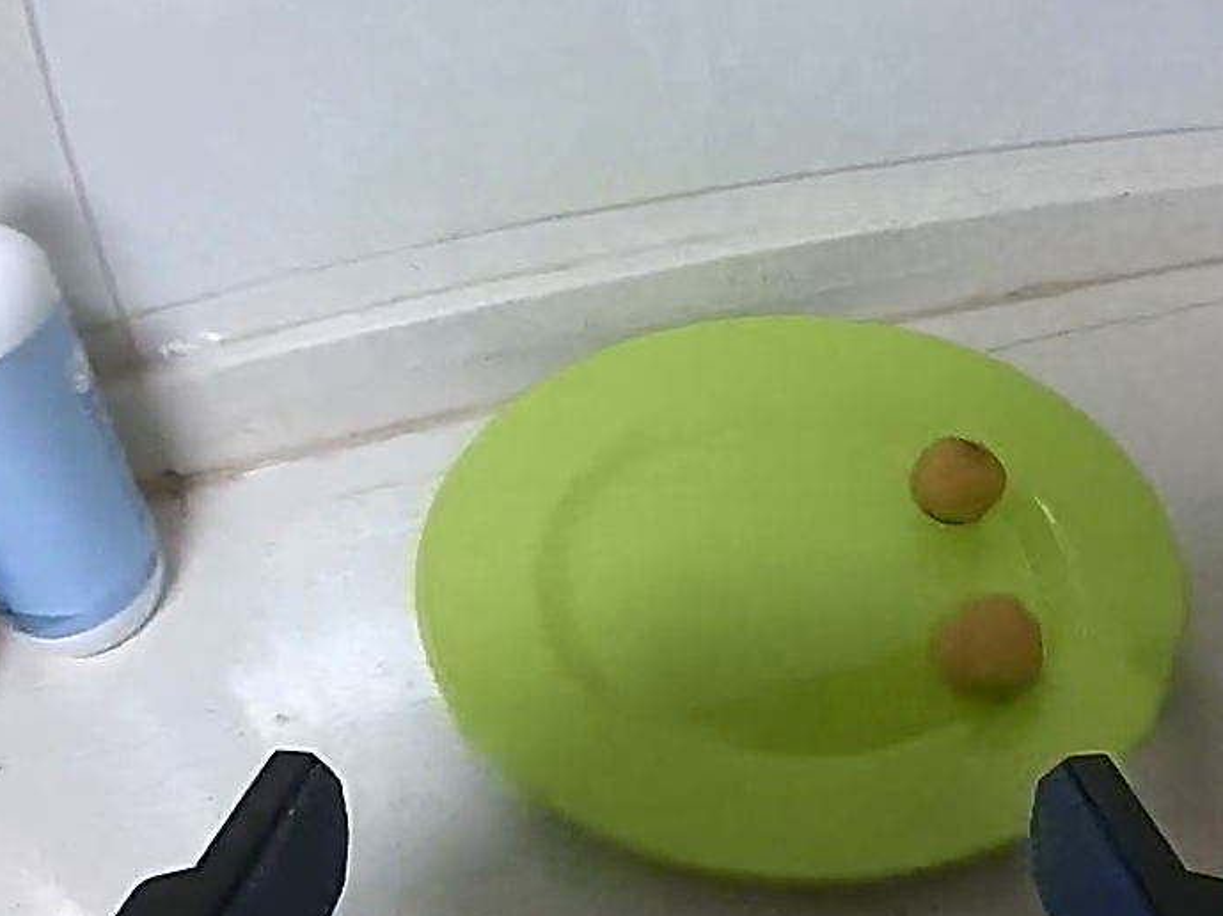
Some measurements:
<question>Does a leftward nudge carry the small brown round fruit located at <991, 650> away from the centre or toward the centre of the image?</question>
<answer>toward the centre</answer>
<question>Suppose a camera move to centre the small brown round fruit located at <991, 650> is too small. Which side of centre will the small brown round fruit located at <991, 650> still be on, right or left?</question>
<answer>right</answer>
